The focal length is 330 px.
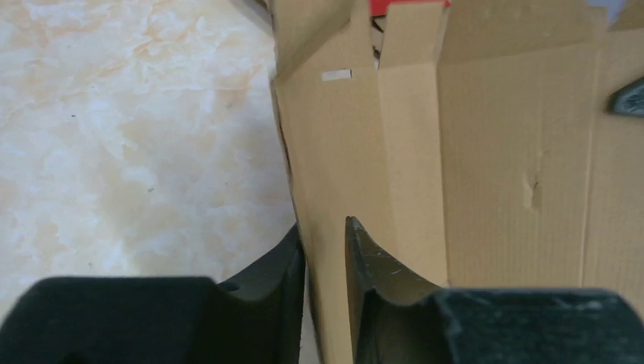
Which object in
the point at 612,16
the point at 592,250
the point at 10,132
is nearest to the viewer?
the point at 612,16

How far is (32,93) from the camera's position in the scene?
262 mm

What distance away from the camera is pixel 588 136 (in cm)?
19.7

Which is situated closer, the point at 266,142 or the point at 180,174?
the point at 180,174

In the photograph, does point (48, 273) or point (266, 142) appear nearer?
point (48, 273)

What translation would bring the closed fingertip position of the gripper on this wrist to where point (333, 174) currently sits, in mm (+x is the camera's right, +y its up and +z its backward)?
(3, 24, -44)

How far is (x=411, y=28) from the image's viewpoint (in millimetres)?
203

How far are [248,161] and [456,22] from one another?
18.6cm

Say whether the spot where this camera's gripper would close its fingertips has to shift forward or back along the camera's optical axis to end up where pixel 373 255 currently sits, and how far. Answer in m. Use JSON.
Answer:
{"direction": "back", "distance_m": 0.049}

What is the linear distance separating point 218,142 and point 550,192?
0.25 metres

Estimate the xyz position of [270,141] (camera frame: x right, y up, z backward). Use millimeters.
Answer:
(-51, 36, -294)

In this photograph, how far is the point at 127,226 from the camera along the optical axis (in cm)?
23.9

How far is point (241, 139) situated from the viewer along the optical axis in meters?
0.29

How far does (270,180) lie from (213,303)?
0.25 meters

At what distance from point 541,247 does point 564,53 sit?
0.13 meters

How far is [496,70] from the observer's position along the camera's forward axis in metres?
0.21

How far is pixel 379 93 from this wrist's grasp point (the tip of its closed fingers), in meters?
0.11

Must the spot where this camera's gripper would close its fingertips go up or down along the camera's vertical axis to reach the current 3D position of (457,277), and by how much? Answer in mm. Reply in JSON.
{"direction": "down", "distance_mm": 55}

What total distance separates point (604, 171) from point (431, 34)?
135mm

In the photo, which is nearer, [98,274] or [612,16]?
[612,16]

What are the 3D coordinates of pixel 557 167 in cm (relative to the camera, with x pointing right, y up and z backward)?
(14.8, 0.9, -20.9)

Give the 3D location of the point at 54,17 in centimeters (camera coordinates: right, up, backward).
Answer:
(-24.8, 15.0, -29.4)

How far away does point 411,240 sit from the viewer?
235 millimetres

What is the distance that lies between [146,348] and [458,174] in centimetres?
25.3

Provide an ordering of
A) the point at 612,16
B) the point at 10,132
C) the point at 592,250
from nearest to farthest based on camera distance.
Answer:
1. the point at 612,16
2. the point at 592,250
3. the point at 10,132

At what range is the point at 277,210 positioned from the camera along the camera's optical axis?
270mm

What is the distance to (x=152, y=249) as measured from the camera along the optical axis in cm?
23.6
